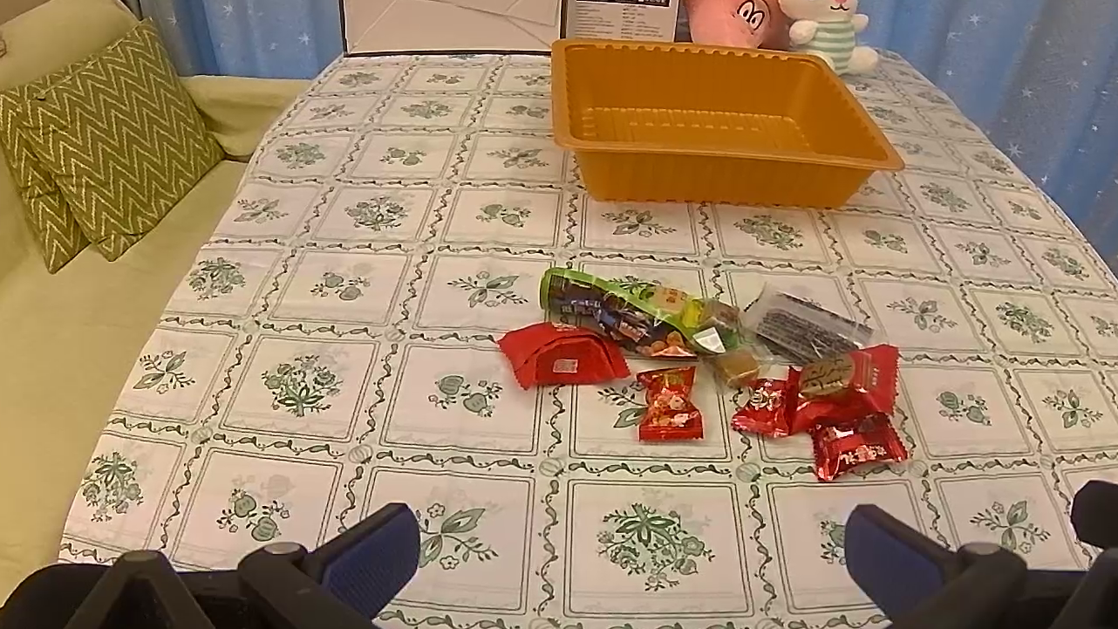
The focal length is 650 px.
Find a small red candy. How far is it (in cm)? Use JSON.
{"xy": [670, 405], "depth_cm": 34.0}
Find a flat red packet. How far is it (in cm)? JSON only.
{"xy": [563, 359], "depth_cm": 35.6}
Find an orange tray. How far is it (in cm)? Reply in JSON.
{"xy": [720, 154], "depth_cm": 44.5}
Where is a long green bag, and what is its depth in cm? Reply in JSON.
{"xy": [624, 316], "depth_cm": 37.3}
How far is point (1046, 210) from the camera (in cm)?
58.3
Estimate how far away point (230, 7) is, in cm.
105.0
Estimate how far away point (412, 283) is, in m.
0.413
